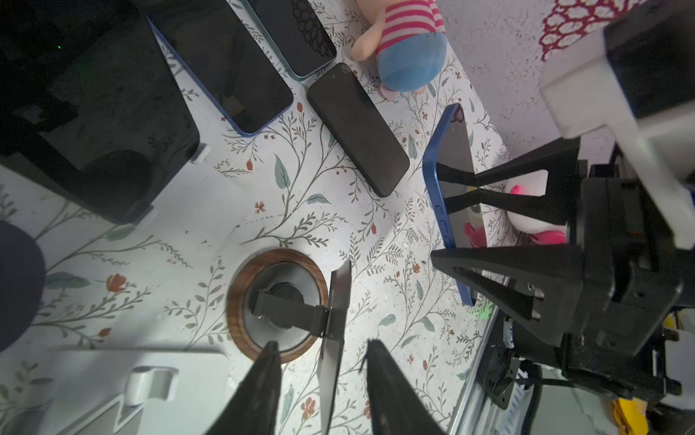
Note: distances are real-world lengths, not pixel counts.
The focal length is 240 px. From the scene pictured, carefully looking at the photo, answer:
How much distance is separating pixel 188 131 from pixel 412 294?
28.2 centimetres

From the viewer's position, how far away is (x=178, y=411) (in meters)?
0.180

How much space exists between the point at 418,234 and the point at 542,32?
37.0 cm

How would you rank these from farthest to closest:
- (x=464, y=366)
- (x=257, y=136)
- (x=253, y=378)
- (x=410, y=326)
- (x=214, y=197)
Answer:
(x=464, y=366)
(x=410, y=326)
(x=257, y=136)
(x=214, y=197)
(x=253, y=378)

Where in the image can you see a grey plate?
(337, 313)

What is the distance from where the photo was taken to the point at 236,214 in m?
0.213

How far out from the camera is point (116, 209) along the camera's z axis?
0.132 meters

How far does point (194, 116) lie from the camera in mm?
212

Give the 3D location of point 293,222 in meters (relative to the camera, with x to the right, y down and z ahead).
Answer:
(-0.034, 0.006, 0.241)

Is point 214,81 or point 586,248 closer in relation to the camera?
point 586,248

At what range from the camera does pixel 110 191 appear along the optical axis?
0.123m

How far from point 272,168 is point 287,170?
0.052 ft

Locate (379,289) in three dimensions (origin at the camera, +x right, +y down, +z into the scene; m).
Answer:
(0.061, 0.080, 0.280)

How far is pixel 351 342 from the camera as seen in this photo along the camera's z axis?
0.835 feet

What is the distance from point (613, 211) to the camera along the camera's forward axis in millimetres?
120

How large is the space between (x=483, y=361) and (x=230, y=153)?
16.36 inches

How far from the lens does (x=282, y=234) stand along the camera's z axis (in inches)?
9.22
